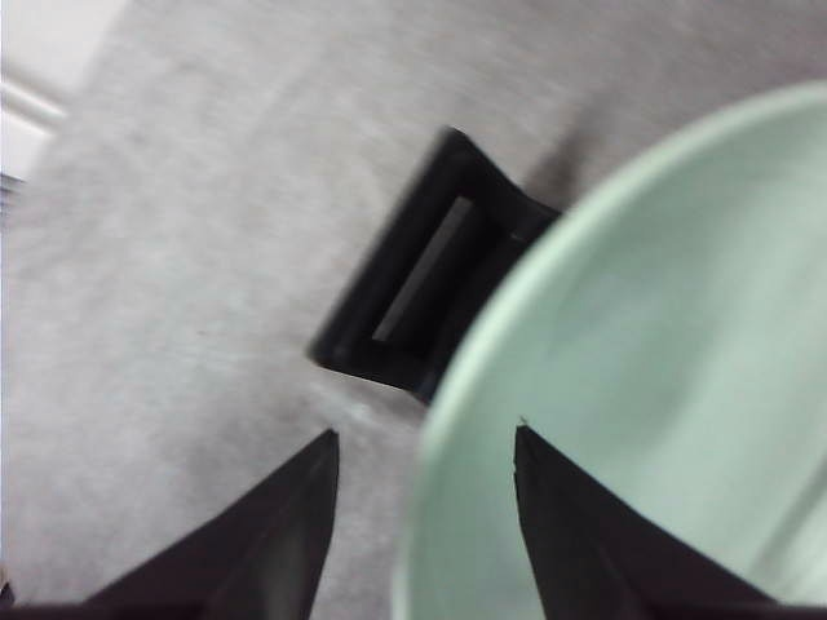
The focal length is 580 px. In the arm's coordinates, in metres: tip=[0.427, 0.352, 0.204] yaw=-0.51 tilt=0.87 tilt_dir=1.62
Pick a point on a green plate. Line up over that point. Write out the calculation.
Green plate: at (653, 336)
Spot straight below the gripper: (451, 452)
Gap right in the picture ≈ 0.038 m
Gap up in the picture ≈ 0.032 m
Picture right, in the arm's axes = (cos(yaw), sin(yaw)) = (cos(-0.51), sin(-0.51)) = (0.873, -0.488)
Picture up, in the arm's axes = (-sin(yaw), cos(yaw)) = (0.488, 0.873)
Move = gap right · picture right + gap up · picture up = 0.038 · (0.873, -0.488) + 0.032 · (0.488, 0.873) = (0.049, 0.009) m
Goal = tip + move = (0.427, 0.352) + (0.049, 0.009) = (0.476, 0.361) m
Distance to move = √(0.049² + 0.009²) = 0.050 m
Already lined up (within 0.02 m)? 0.050 ≥ 0.02, so no
